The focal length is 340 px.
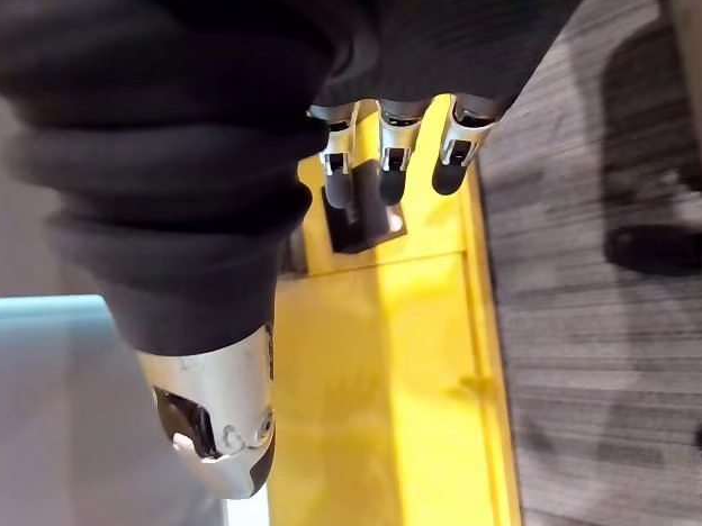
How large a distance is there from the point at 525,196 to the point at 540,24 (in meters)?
0.59

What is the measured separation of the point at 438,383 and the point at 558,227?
1.077ft

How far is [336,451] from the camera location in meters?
0.53

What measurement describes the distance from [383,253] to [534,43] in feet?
1.41

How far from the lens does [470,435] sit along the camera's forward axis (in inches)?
16.76

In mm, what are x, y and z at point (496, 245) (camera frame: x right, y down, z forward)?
(258, -31, 616)

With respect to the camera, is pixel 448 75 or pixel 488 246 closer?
pixel 448 75

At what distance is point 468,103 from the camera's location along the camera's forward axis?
0.12 meters

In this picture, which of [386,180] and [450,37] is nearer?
[450,37]

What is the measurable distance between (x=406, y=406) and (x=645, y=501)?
376 mm

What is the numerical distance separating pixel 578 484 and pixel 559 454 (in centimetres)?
4.9

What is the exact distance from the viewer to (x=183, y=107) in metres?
0.04

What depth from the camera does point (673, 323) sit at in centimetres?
47.8

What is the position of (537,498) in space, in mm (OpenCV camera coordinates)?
(311, 394, 561)

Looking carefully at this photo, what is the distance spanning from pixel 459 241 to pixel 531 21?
39.3 centimetres

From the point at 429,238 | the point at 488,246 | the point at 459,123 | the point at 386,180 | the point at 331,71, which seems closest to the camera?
the point at 331,71

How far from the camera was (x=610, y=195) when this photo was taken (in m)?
0.53

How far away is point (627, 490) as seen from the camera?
494 millimetres

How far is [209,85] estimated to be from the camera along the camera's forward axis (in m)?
0.04

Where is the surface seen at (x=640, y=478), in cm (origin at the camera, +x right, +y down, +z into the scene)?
(42.0, 31.2, 48.6)

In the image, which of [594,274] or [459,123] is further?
[594,274]

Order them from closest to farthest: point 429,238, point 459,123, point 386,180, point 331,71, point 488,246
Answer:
point 331,71 < point 459,123 < point 386,180 < point 429,238 < point 488,246

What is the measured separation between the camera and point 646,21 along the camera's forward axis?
51.0 centimetres
